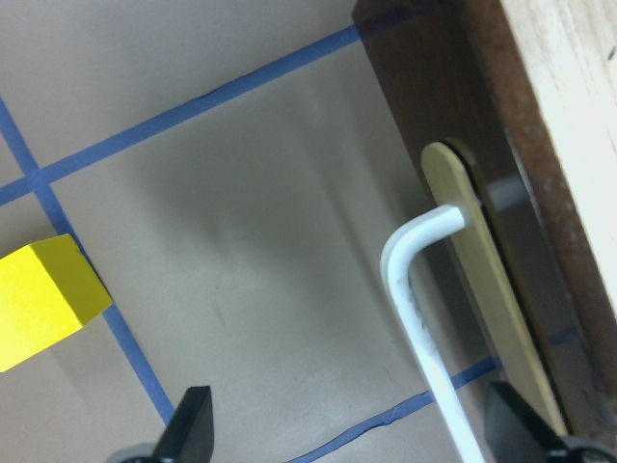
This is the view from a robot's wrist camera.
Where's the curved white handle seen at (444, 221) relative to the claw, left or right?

Right

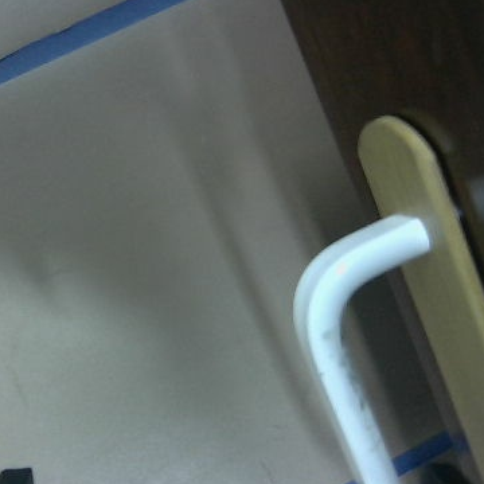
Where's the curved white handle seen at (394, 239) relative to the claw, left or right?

Right

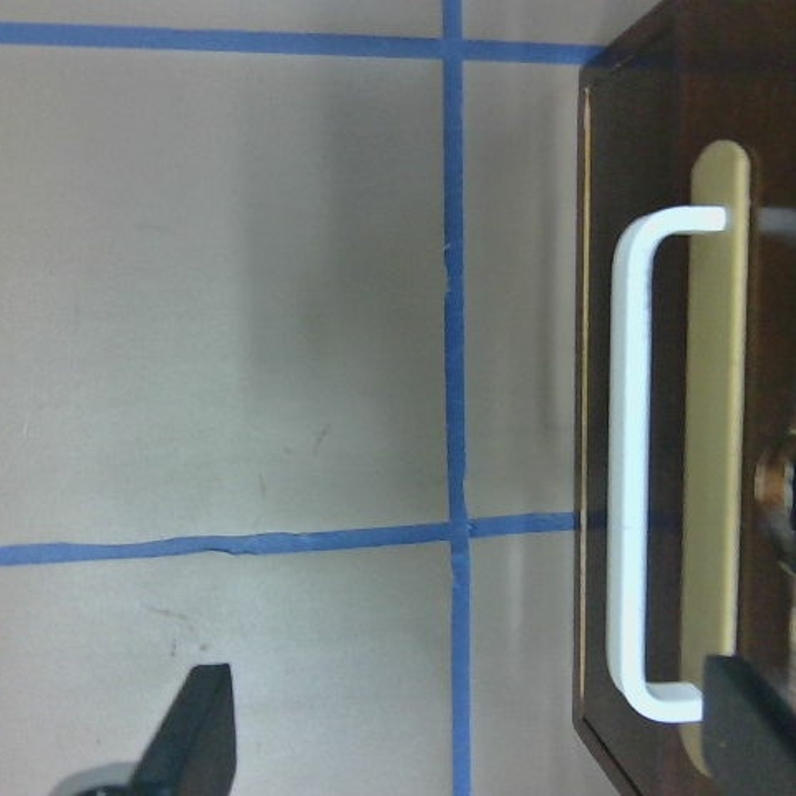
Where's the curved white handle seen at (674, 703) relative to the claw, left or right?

Right

